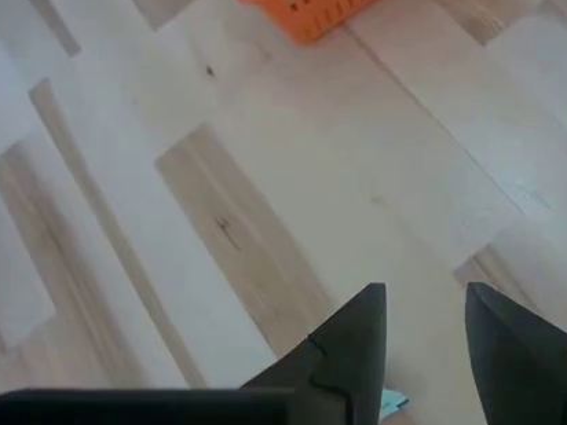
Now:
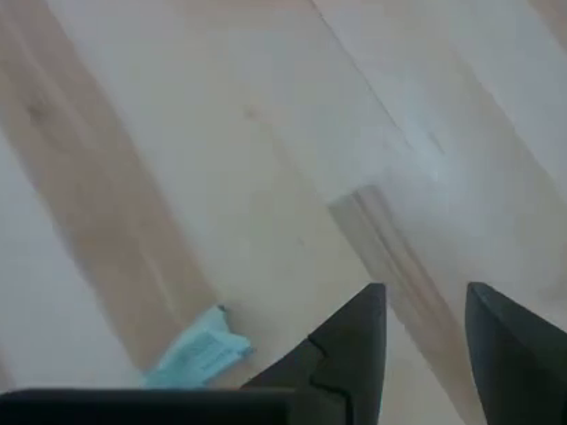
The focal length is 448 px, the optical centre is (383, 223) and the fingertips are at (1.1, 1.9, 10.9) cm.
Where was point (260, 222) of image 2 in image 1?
[399, 292]
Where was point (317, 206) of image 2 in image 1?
[443, 274]
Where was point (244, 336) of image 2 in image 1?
[398, 391]
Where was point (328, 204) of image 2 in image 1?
[452, 270]
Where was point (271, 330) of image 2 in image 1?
[422, 387]
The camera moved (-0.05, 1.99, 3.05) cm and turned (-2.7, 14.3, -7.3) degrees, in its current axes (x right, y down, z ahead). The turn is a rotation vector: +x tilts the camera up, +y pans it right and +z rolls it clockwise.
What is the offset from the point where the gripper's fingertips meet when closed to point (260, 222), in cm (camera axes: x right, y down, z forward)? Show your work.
In image 1: (399, 292)
Lens distortion: small
Without the rotation = (399, 292) rotated by (2.7, -14.3, 7.3) degrees = (278, 266)
Parallax in y = 266 - 222 = 44 px
Pixels from centre = 266 - 223 = 43 px
Depth = (focal length × move down - pixels from centre × move ahead) / parallax = (448 × 1.99 - 43 × 3.05) / 44 = (891.52 - 131.15) / 44 = 760.37 / 44 = 17.3 cm
Right of the camera = (x - centre x) × depth / focal length = (260 - 383) × 17.3 / 448 = -4.7 cm
Down from the camera = (y - centre y) × depth / focal length = (222 - 223) × 17.3 / 448 = 0.0 cm
From the fingertips = (right, down, depth) - fingertips = (-4.7, 0.0, 17.3) - (1.1, 1.9, 10.9) = (-5.8, -1.9, 6.4) cm
Is that point where the fingertips would close? no
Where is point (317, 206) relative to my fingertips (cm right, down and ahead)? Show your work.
In image 1: (443, 274)
Lens distortion: small
Without the rotation = (443, 274) rotated by (2.7, -14.3, 7.3) degrees = (325, 253)
Parallax in y = 253 - 206 = 47 px
Pixels from centre = 253 - 223 = 30 px
Depth = (focal length × move down - pixels from centre × move ahead) / parallax = (448 × 1.99 - 30 × 3.05) / 47 = (891.52 - 91.5) / 47 = 800.02 / 47 = 17.0 cm
Right of the camera = (x - centre x) × depth / focal length = (317 - 383) × 17.0 / 448 = -2.5 cm
Down from the camera = (y - centre y) × depth / focal length = (206 - 223) × 17.0 / 448 = -0.6 cm
From the fingertips = (right, down, depth) - fingertips = (-2.5, -0.6, 17.0) - (1.1, 1.9, 10.9) = (-3.6, -2.5, 6.1) cm
Is that point where the fingertips would close? no
